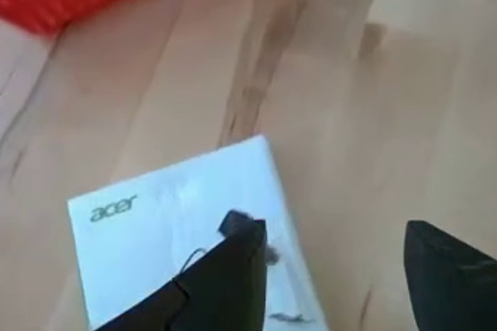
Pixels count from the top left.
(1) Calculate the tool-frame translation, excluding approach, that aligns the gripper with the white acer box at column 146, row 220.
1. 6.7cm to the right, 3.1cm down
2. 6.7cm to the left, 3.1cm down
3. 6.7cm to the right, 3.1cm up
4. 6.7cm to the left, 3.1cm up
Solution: 2.
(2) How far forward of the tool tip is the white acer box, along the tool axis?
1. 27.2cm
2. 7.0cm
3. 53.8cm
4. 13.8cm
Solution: 2.
